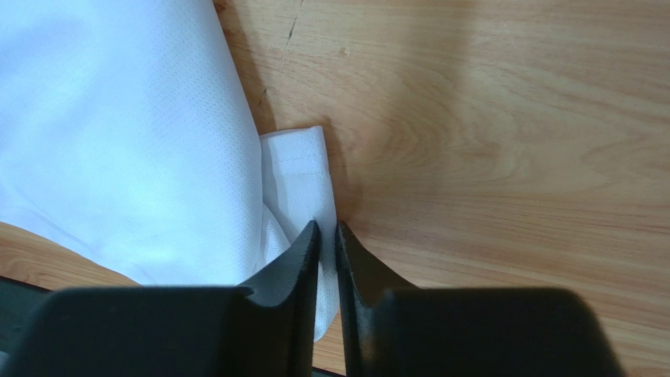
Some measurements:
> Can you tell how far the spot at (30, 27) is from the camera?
12.8 cm
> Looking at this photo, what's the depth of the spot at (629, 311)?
14.1 cm
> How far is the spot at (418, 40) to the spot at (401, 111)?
2.4 cm
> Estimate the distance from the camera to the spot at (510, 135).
11.7 cm
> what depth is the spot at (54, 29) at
12.5 cm
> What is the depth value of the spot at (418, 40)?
10.9 cm
